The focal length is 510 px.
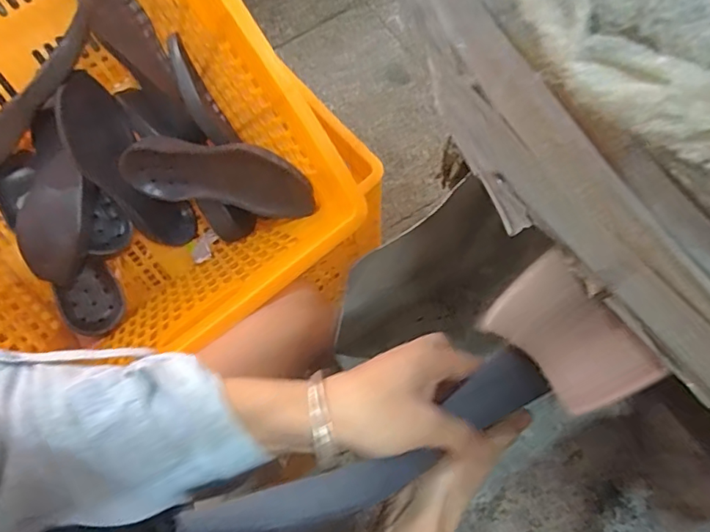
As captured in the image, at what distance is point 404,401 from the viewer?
28.4 cm

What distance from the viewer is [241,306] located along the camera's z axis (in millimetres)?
565

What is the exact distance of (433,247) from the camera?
52.0cm

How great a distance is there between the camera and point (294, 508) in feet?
0.857

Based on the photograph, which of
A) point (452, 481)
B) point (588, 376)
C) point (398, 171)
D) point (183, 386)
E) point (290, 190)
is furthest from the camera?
point (398, 171)

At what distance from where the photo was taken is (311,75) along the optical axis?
1288 mm

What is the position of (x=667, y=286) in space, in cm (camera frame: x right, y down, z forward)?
(9.6, 0.6, 15.8)

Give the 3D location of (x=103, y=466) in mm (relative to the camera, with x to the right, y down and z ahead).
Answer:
(-137, 109, 279)

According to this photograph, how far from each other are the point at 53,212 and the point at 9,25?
0.291 meters

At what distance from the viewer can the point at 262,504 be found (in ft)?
0.857

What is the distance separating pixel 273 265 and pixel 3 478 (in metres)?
0.380

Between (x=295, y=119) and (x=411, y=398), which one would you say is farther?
(x=295, y=119)

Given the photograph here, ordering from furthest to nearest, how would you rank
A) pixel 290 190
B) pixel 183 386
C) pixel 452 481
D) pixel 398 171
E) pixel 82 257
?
pixel 398 171, pixel 82 257, pixel 290 190, pixel 452 481, pixel 183 386

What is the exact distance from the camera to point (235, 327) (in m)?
0.564

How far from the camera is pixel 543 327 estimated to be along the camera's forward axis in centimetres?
26.3

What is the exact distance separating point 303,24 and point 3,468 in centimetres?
132.2

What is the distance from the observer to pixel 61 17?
2.539 feet

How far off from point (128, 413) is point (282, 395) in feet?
0.275

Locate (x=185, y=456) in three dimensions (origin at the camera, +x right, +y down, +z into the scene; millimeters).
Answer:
(-94, 105, 283)

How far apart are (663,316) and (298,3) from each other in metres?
1.422

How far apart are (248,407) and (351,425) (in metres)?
0.057

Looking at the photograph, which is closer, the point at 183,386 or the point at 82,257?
the point at 183,386

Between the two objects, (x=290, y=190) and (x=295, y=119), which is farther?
(x=290, y=190)
